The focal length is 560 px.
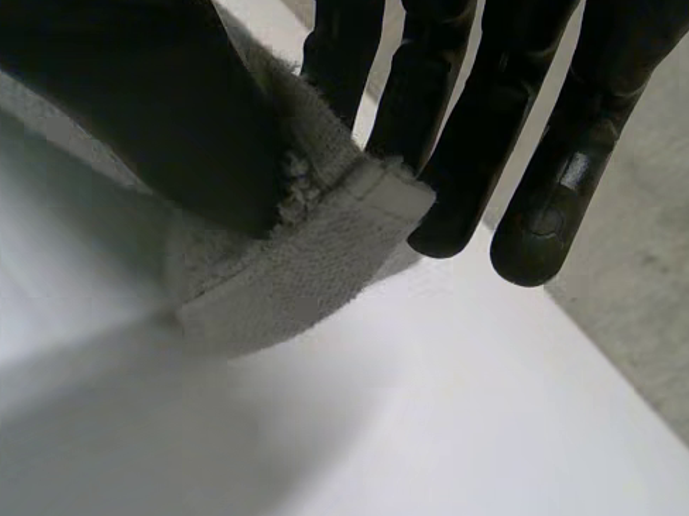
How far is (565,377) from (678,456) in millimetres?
193

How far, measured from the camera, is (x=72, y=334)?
0.21 metres

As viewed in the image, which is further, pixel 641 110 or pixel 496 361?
pixel 641 110

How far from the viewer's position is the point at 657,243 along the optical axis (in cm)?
58.5

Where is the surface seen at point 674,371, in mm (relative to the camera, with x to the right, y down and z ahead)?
(365, 126, 600)

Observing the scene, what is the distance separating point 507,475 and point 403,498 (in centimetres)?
10.1

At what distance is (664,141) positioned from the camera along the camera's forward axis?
0.56 m

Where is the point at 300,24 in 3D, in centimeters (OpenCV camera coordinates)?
(-5.6, -29.7, 71.5)

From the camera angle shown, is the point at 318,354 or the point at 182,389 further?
the point at 318,354

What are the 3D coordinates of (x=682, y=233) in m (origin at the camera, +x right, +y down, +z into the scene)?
(0.355, -0.026, 0.572)

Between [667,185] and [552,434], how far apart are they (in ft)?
1.05

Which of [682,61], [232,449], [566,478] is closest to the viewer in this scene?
[232,449]

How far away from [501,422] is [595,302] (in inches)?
12.41

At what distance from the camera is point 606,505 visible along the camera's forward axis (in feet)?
1.30

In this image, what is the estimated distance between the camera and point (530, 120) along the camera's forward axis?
2.034 feet

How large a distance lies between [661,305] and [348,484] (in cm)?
48.7

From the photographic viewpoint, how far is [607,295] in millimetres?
617

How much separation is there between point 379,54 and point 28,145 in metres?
0.52

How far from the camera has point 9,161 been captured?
0.23m

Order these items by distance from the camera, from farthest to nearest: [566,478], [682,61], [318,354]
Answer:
1. [682,61]
2. [566,478]
3. [318,354]

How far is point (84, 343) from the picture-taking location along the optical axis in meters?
0.21

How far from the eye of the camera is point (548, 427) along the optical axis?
1.351 feet

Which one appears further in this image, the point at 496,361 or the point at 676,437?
the point at 676,437
